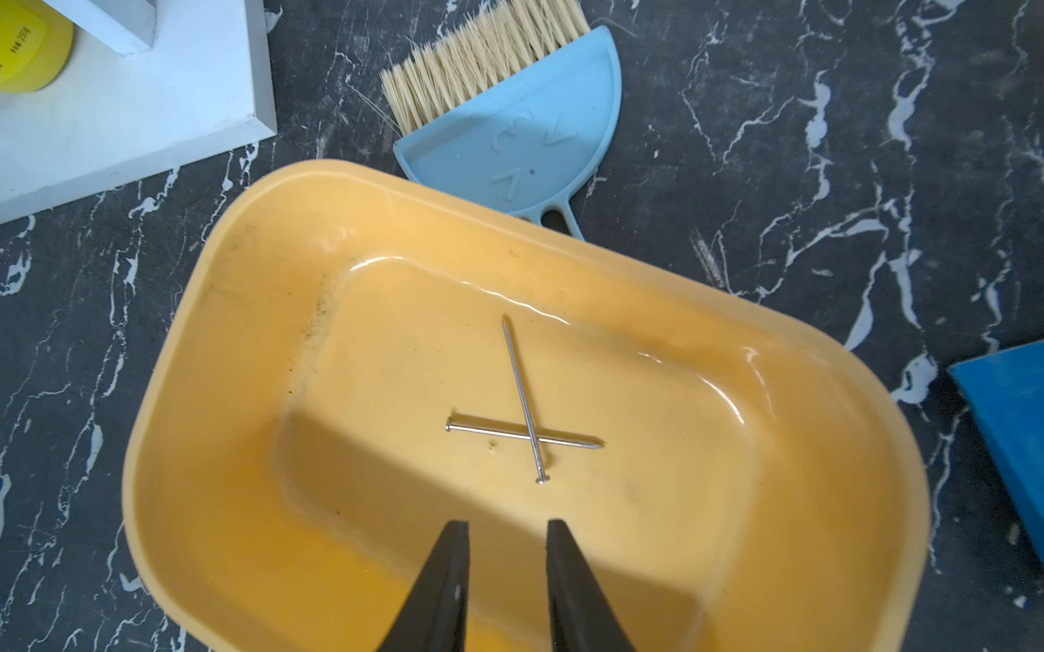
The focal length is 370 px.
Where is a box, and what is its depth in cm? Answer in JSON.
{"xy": [186, 349], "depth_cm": 14.3}
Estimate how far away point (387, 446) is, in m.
0.189
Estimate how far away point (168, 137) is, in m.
0.218
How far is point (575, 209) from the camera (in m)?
0.189
